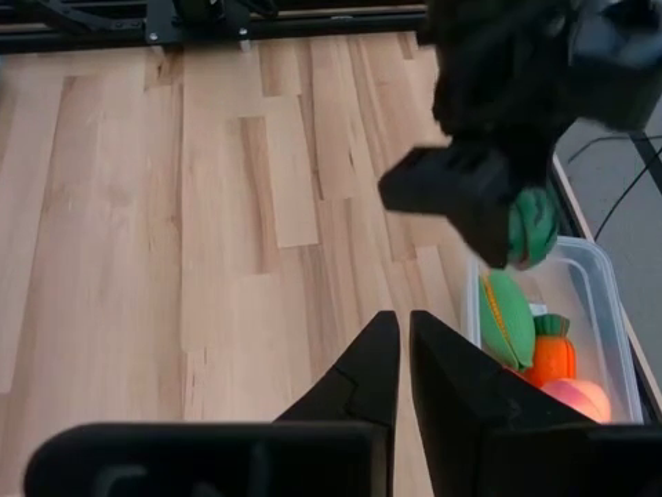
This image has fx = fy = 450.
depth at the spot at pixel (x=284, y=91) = 558mm
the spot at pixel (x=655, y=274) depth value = 1345mm
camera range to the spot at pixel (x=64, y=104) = 543mm
